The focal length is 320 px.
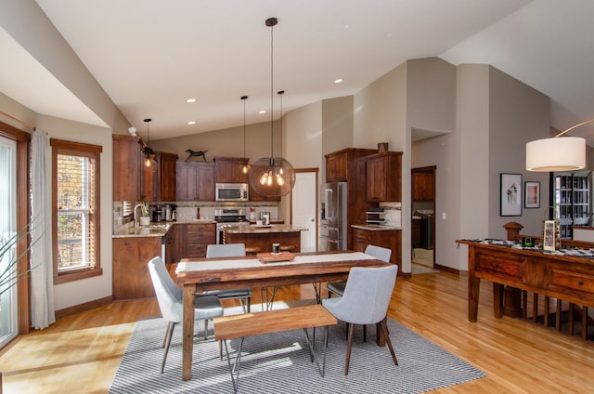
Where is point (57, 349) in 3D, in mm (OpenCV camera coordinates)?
(-2163, 1376, 2902)

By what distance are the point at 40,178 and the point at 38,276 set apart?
39.2 inches

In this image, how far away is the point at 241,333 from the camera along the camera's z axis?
2191 mm

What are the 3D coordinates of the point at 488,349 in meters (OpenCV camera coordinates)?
(1.74, 1.38, 2.92)

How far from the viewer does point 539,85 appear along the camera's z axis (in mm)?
5812

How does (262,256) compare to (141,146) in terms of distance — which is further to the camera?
(141,146)

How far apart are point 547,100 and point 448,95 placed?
2.01 meters

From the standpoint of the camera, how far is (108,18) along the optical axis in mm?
2457

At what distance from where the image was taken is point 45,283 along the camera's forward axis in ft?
11.0

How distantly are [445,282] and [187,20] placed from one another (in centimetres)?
514

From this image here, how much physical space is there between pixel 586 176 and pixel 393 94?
19.4ft

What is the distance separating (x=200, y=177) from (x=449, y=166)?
538cm

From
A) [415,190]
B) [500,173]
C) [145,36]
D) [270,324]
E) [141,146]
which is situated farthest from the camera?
[415,190]

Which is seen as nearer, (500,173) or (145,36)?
(145,36)

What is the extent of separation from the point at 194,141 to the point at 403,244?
17.6ft

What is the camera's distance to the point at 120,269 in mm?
4238

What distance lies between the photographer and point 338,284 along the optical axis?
134 inches

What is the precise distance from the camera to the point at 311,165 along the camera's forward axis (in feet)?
24.0

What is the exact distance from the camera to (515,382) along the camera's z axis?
7.85ft

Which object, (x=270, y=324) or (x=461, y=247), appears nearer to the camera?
(x=270, y=324)

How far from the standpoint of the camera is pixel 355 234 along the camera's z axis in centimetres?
605

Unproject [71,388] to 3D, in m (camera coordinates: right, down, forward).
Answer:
(-1.62, 1.38, 2.31)

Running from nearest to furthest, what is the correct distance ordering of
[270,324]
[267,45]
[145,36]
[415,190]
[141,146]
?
1. [270,324]
2. [145,36]
3. [267,45]
4. [141,146]
5. [415,190]
